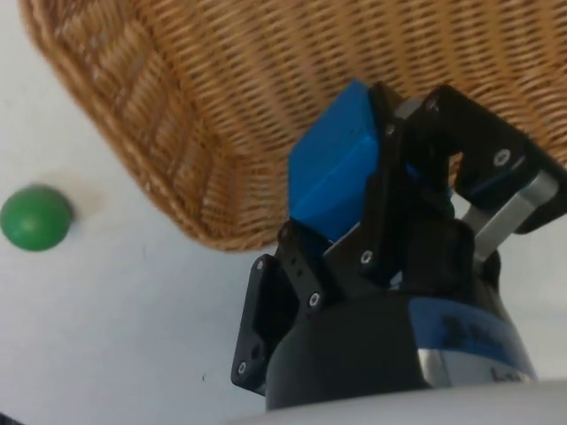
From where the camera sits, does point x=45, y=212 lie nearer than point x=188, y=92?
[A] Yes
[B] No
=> B
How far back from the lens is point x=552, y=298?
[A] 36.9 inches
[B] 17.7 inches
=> B
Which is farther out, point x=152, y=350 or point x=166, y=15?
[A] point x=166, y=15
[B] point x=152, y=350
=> B
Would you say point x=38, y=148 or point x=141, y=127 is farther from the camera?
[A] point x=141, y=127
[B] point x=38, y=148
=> B
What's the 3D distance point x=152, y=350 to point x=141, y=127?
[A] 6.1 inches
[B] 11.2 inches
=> B
